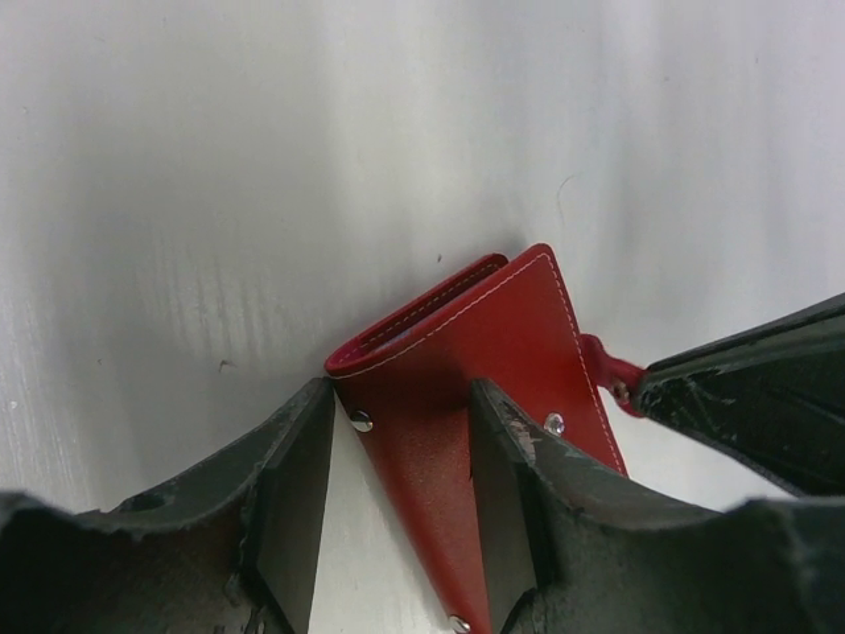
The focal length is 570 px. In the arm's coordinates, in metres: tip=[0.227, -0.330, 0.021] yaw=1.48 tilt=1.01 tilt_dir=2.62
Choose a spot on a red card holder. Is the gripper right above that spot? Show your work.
Red card holder: at (489, 329)
Where the gripper would land: (398, 390)
Offset right in the image ≈ 0.026 m
Offset up in the image ≈ 0.015 m
Image right, in the arm's axes = (cos(yaw), sin(yaw)) = (cos(1.48), sin(1.48)) = (0.091, 0.996)
Image up, in the arm's axes = (-sin(yaw), cos(yaw)) = (-0.996, 0.091)
Move = offset right · image right + offset up · image up = 0.026 · (0.091, 0.996) + 0.015 · (-0.996, 0.091) = (-0.013, 0.027) m
Goal = tip + move = (0.227, -0.330) + (-0.013, 0.027) = (0.214, -0.303) m
Distance to move = √((-0.013)² + 0.027²) = 0.030 m
Lined up (within 0.02 m)? 0.030 ≥ 0.02, so no
